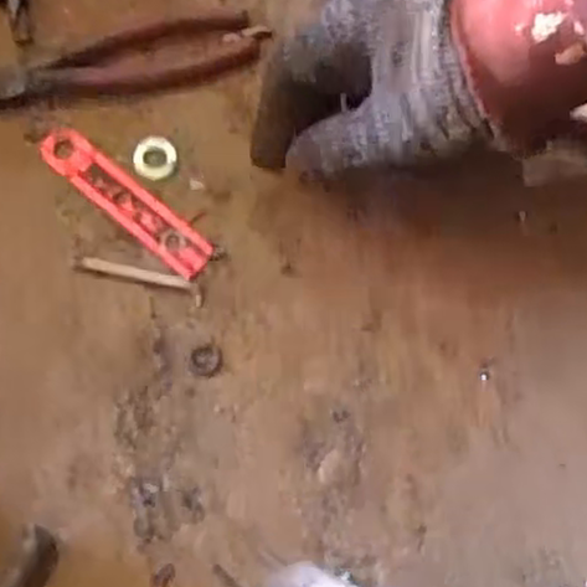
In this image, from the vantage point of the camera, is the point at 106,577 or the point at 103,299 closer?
the point at 106,577

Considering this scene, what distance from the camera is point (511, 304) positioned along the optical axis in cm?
47.8

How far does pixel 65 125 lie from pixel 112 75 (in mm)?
40

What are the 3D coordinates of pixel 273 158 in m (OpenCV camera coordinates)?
(-0.010, -0.067, 0.455)

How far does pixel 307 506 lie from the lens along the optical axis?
44.4 cm

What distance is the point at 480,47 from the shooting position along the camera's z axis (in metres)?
0.385

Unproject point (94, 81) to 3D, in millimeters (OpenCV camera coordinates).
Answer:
(-109, -116, 510)

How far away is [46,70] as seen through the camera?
50.6 cm

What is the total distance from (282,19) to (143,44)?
3.18 inches

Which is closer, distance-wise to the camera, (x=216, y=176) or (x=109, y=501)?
(x=109, y=501)

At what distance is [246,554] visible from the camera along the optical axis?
1.431 ft

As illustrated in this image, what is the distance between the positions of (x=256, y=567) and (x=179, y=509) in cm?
4.8

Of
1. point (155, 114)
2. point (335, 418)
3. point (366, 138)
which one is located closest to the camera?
point (366, 138)

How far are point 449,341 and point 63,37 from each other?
278mm

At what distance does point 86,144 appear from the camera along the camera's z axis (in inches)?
19.67

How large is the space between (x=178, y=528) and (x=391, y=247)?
0.601ft

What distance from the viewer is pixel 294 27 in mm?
529

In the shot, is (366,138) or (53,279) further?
(53,279)

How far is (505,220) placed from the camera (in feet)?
1.591

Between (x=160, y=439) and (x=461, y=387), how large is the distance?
0.157m

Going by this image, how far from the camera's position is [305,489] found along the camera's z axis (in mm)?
447

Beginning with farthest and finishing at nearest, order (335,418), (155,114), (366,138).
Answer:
1. (155,114)
2. (335,418)
3. (366,138)

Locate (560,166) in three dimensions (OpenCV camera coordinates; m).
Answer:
(0.148, -0.070, 0.496)
